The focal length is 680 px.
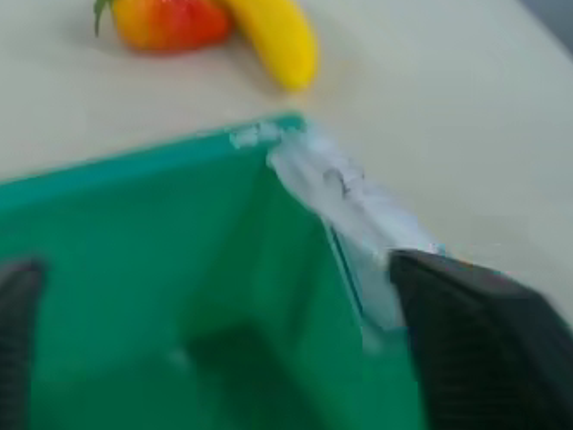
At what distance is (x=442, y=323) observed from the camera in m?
0.088

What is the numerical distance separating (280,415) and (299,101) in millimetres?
217

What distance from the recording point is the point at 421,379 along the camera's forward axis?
0.096m

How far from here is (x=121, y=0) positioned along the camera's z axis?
38.6cm

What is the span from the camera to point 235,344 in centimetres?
24.9

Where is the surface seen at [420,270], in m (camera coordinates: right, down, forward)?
(0.018, 0.008, 0.096)

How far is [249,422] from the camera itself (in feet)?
0.747

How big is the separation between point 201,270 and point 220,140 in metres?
0.046

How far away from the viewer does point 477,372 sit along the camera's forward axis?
0.079 meters

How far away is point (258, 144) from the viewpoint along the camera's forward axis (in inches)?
8.27

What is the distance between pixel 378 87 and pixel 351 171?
9.57 inches

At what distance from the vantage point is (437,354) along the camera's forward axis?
0.090 m

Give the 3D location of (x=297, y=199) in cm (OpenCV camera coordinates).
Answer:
(0.3, -0.5, 21.1)

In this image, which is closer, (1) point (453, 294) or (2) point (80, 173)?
(1) point (453, 294)

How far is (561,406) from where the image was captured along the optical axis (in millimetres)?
66

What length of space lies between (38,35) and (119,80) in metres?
0.070

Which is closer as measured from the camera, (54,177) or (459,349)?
(459,349)

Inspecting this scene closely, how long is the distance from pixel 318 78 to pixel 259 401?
243 millimetres

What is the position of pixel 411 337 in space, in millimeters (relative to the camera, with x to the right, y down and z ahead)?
(17, 17, 99)

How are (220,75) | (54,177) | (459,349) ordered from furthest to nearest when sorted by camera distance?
(220,75) → (54,177) → (459,349)

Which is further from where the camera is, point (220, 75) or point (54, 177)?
point (220, 75)

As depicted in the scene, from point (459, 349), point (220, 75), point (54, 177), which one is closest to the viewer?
point (459, 349)

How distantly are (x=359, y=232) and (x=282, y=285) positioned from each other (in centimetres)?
5.5
